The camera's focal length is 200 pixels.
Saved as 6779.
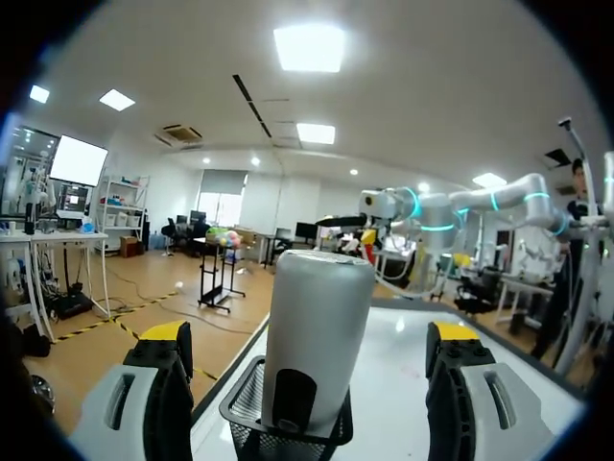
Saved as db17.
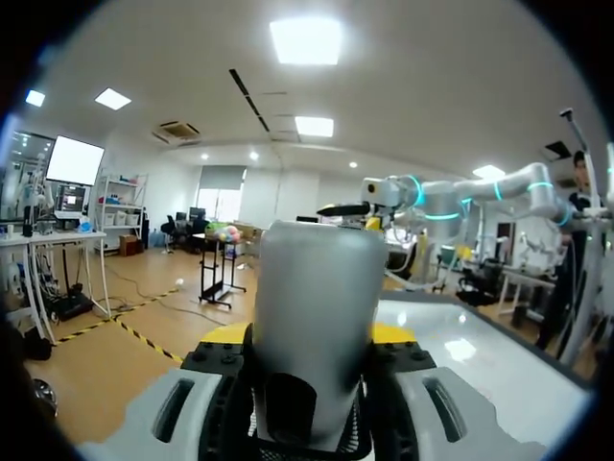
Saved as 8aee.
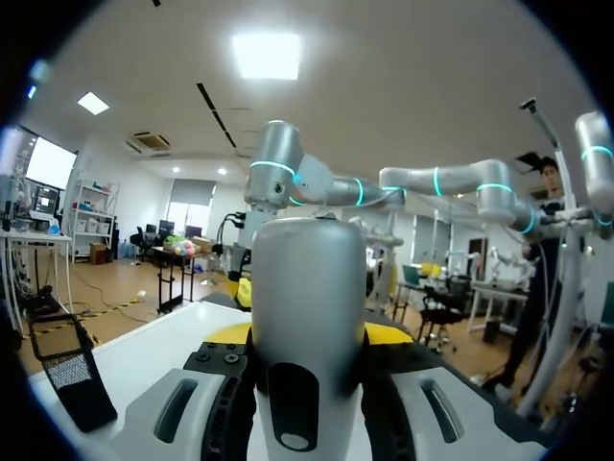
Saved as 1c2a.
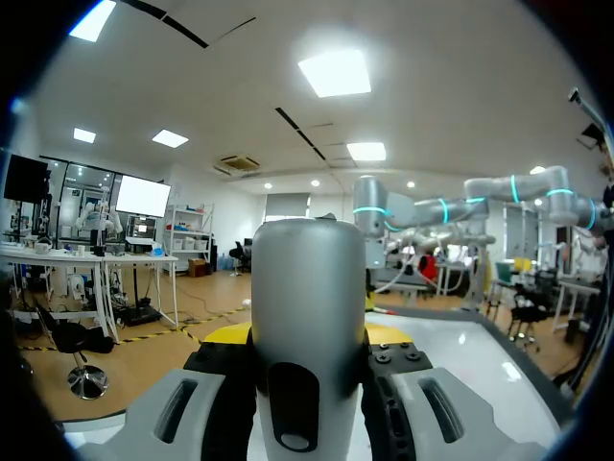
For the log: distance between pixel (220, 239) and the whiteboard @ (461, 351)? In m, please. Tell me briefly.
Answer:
I get 5.55 m.
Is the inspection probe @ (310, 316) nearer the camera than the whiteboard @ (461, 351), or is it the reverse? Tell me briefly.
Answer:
That's the inspection probe.
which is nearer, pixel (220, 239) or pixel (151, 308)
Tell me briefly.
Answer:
Pixel (151, 308), by the look of it.
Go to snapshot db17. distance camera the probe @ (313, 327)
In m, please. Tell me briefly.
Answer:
Estimated at 0.07 m.
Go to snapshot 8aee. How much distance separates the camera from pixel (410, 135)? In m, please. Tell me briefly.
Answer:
It's roughly 2.30 m from the lens.
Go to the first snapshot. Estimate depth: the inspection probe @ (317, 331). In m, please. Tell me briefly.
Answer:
About 0.08 m.
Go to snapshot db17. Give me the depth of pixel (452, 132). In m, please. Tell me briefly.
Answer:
Its depth is about 2.19 m.
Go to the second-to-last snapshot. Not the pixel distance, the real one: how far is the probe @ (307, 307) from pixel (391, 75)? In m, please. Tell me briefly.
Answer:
It's about 2.18 m.
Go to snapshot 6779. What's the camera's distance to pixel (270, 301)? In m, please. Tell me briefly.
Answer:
About 2.69 m from the camera.
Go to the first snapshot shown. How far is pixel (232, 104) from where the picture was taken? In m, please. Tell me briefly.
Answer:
Roughly 2.28 m.
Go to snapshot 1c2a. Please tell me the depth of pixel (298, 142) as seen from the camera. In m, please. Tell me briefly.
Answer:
I'd estimate 3.11 m.
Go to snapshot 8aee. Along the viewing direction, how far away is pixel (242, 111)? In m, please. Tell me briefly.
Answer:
2.25 m from the camera.
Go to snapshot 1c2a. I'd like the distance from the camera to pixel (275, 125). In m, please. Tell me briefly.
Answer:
2.59 m.
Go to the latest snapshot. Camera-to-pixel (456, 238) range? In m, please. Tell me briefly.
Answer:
The camera is 1.34 m from pixel (456, 238).
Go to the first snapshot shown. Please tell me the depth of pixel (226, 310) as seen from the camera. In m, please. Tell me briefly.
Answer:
The camera is 2.05 m from pixel (226, 310).
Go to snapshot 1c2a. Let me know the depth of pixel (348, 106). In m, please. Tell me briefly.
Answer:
Around 2.05 m.
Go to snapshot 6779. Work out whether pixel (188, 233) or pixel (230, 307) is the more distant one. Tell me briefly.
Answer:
That would be pixel (188, 233).
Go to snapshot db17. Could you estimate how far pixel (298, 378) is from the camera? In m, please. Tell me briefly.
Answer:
That's 0.07 m.
